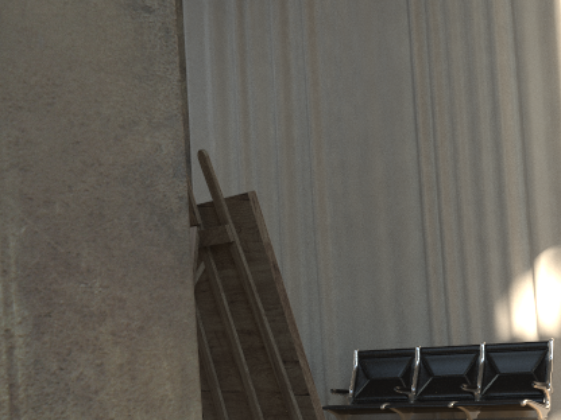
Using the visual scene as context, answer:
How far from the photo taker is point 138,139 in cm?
282

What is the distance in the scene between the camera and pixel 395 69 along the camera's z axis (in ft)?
35.6

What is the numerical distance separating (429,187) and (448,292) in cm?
97

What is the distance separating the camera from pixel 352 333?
1103cm

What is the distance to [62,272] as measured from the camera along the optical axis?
2.58 metres

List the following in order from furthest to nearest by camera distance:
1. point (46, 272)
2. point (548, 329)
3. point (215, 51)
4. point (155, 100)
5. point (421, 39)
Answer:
point (215, 51)
point (421, 39)
point (548, 329)
point (155, 100)
point (46, 272)

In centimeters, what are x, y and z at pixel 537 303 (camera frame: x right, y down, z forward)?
(220, 80, 996)

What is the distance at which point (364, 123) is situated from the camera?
11.0m

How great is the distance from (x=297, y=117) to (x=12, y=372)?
362 inches

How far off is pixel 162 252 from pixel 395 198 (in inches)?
318

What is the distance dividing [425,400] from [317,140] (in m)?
2.91

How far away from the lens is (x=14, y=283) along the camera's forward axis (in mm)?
2462

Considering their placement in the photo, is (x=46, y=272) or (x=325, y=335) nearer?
(x=46, y=272)

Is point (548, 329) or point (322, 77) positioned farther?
point (322, 77)

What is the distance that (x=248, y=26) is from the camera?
38.6ft

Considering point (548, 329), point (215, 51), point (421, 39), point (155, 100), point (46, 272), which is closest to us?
point (46, 272)

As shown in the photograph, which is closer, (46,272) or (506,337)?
(46,272)

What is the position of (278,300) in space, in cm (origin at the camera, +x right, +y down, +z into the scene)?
(0, 24, 317)

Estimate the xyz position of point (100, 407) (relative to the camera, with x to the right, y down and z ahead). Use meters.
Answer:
(-0.39, 0.43, 2.63)

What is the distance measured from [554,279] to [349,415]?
209 centimetres

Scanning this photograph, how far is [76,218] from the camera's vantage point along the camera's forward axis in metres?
2.63

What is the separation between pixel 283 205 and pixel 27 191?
8.92 m

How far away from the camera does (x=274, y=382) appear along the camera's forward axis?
3322mm
